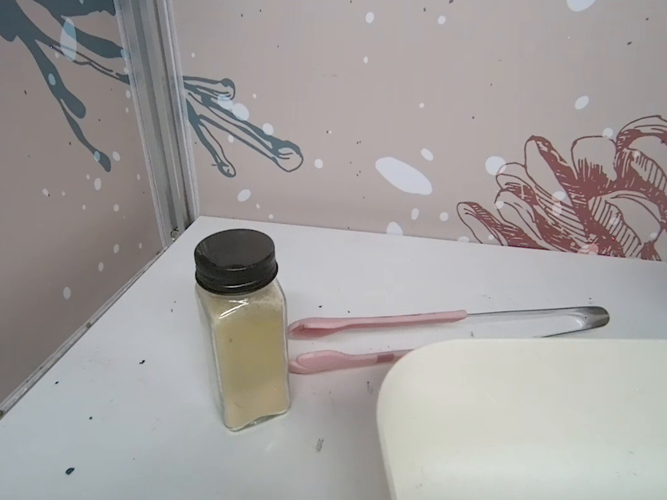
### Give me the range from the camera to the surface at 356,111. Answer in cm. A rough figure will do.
46 cm

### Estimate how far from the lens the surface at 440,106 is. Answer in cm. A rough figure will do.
45 cm

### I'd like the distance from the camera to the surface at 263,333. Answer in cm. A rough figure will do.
22 cm

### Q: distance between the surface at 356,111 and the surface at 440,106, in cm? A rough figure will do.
8 cm

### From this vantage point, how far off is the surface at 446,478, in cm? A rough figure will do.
22 cm

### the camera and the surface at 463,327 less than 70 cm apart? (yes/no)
yes

